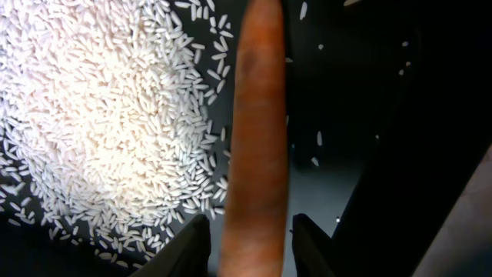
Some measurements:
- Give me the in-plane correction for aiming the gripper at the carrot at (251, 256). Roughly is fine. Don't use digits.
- Right by zero centimetres / down by one centimetre.
